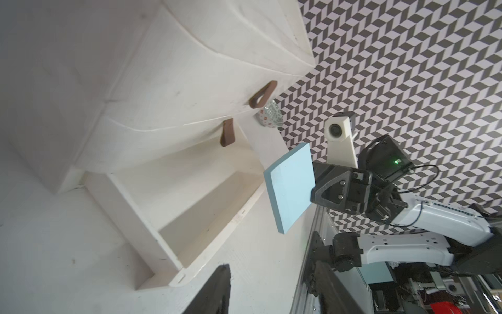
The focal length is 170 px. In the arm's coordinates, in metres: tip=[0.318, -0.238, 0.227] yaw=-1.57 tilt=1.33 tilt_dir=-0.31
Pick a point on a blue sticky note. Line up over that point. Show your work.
Blue sticky note: at (290, 180)
Where the gripper would land: (125, 301)
Gap right in the picture ≈ 0.063 m
Gap up in the picture ≈ 0.100 m
Picture right, in the arm's axes = (cos(yaw), sin(yaw)) = (cos(-1.57), sin(-1.57)) = (0.001, -1.000)
Picture up, in the arm's axes = (-sin(yaw), cos(yaw)) = (1.000, 0.001)
Move = gap right · picture right + gap up · picture up = 0.063 · (0.001, -1.000) + 0.100 · (1.000, 0.001) = (0.100, -0.063) m
Target = tip + move = (0.318, -0.238) + (0.100, -0.063) = (0.418, -0.301) m
Length of the move = √(0.100² + (-0.063)²) = 0.118 m
Lined up to begin with (within 0.02 m)? 0.118 ≥ 0.02, so no
